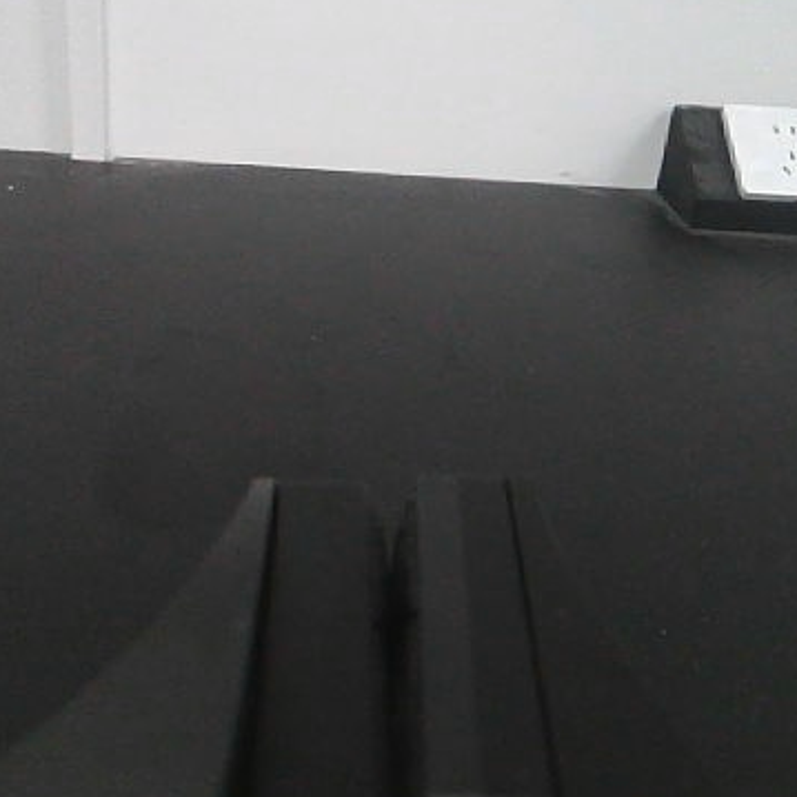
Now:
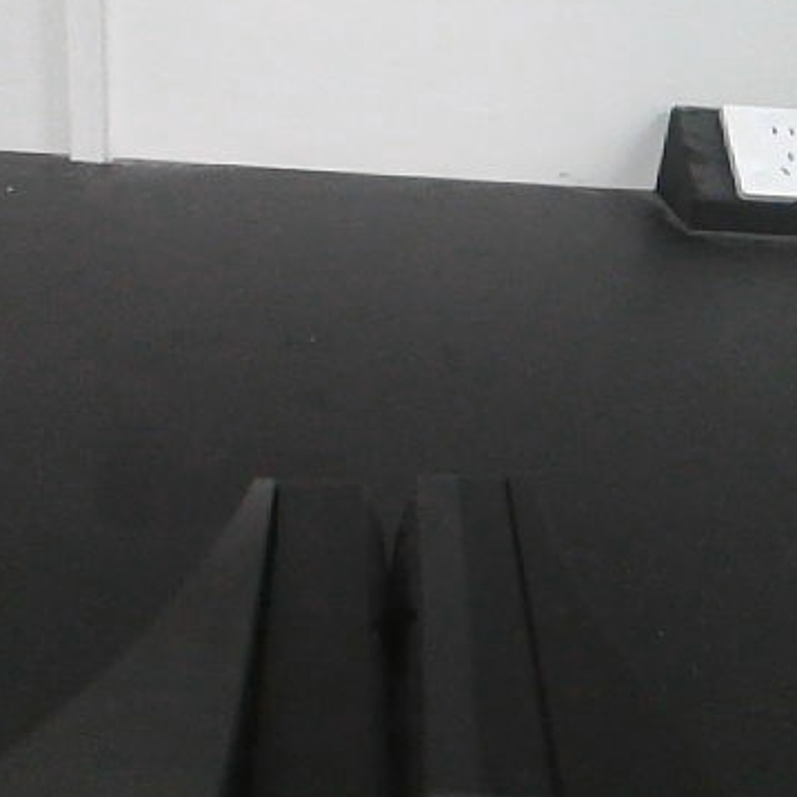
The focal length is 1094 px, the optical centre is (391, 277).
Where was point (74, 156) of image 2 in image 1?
[75, 155]
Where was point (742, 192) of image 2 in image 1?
[743, 190]
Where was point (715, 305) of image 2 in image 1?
[717, 304]
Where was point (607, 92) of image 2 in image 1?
[608, 91]
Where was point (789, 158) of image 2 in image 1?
[790, 157]
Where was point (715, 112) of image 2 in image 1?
[717, 111]
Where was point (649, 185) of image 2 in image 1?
[650, 184]
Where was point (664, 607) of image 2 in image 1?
[666, 606]
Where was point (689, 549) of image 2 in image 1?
[690, 548]
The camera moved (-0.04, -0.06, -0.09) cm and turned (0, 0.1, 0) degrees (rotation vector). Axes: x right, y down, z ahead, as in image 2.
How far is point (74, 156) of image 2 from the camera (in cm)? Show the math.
Same point in image 1: (75, 155)
Lens distortion: small
Without the rotation = (75, 155) rotated by (0, -0.1, 0) degrees = (73, 155)
Parallax in x = 73 − 74 = -1 px, too small to triangulate
Estimated depth ≈ 78.7 cm
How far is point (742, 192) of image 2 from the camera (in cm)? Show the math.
Same point in image 1: (743, 190)
Lens distortion: small
Without the rotation = (743, 190) rotated by (0, -0.1, 0) degrees = (741, 190)
Parallax in y = 190 − 192 = -2 px, too small to triangulate
Estimated depth ≈ 75.4 cm
